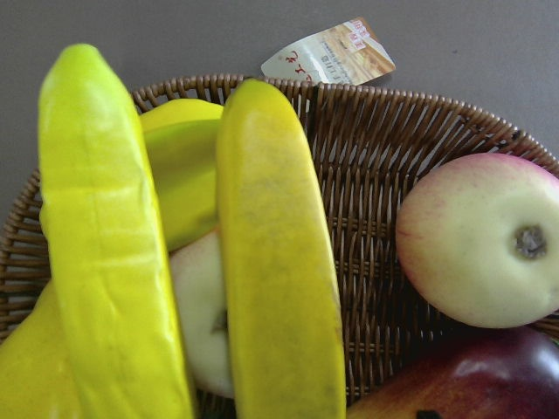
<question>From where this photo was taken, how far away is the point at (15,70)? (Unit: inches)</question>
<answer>9.5 in</answer>
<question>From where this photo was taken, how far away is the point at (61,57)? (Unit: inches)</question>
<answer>5.6 in</answer>
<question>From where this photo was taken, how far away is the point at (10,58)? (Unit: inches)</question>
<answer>9.6 in</answer>
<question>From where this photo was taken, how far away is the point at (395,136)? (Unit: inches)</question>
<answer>8.7 in</answer>
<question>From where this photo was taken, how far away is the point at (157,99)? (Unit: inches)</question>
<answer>8.0 in</answer>
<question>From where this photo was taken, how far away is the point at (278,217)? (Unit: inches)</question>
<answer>5.2 in</answer>
